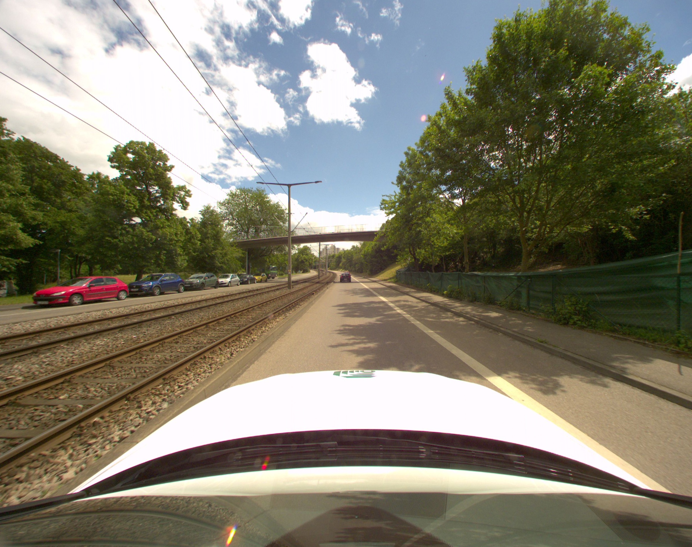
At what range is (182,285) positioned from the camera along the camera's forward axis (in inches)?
815

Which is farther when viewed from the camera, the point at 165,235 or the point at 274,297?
the point at 165,235

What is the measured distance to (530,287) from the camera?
8.36 meters

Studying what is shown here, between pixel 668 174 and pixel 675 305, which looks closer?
pixel 675 305

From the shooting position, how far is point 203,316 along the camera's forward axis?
9.82 m

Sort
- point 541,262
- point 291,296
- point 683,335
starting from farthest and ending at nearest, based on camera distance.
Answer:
point 541,262 > point 291,296 > point 683,335

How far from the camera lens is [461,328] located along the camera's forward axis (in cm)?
707

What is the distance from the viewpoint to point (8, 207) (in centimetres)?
1243

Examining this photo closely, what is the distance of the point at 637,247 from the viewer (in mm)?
20496

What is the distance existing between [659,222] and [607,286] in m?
19.3

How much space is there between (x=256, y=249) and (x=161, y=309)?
4009cm

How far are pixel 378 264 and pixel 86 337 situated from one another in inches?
2147

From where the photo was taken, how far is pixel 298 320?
8501 millimetres

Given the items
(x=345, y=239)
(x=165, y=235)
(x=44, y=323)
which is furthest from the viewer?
(x=345, y=239)

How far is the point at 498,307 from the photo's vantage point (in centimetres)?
982

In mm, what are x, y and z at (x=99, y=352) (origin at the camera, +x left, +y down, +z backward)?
(5204, 1648, -5364)

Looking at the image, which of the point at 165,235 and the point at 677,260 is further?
the point at 165,235

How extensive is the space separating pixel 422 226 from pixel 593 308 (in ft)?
44.2

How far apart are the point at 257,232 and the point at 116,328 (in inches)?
1806

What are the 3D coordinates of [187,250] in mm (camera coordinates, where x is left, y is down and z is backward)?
(15555, -1994, -24611)

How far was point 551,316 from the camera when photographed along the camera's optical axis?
275 inches

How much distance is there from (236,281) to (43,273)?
17011 millimetres

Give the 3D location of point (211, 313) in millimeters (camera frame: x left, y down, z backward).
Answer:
(5568, 1640, -10342)
